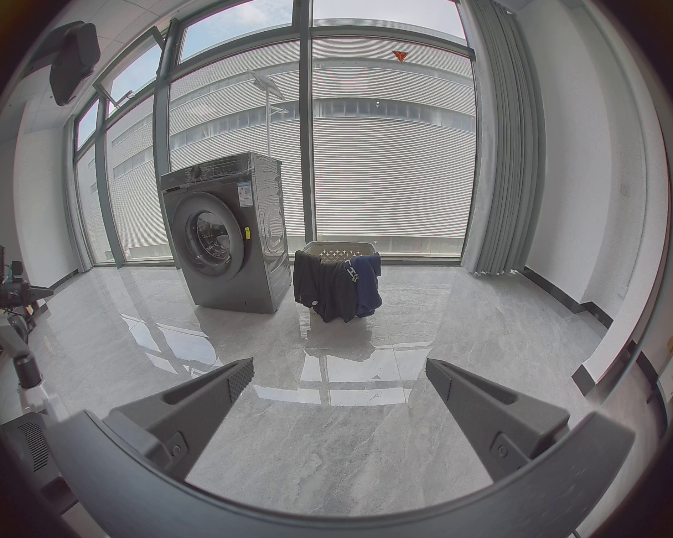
Which of these is closer to the viewer: pixel [343, 112] or pixel [231, 349]?
A: pixel [231, 349]
B: pixel [343, 112]

A

How far does the camera sit from pixel [286, 119]?
A: 1.175 m
B: 2.424 m
C: 5.003 m

A

Looking at this photo, is pixel [429, 334] farther from the camera than pixel [412, 416]?
A: Yes
B: No

A

How far is pixel [422, 216] away from pixel [343, 112]?
A: 2.342 m
B: 1.083 m
C: 0.501 m

B

Estimate how far from the lens pixel [422, 216] is.
A: 2.627 m
B: 1.519 m

B

